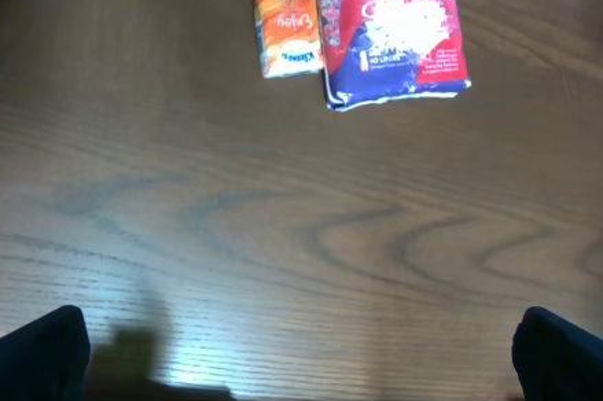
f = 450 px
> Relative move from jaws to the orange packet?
0.011 m left / 0.030 m up / 0.342 m forward
